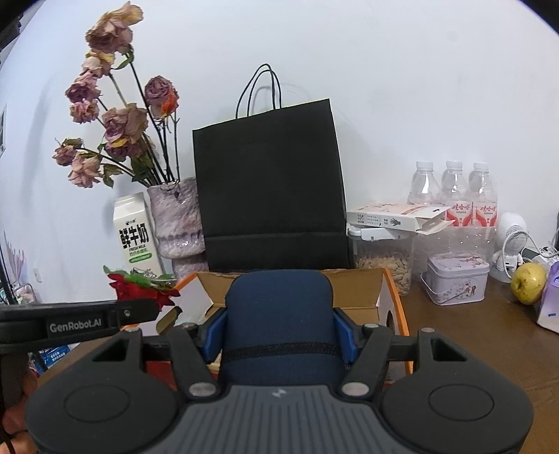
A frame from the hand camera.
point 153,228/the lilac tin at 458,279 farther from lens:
point 153,228
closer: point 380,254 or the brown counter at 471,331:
the brown counter at 471,331
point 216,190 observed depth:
43 cm
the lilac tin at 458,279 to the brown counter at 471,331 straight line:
9 cm
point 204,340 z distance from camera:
10 cm
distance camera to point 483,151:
36 cm
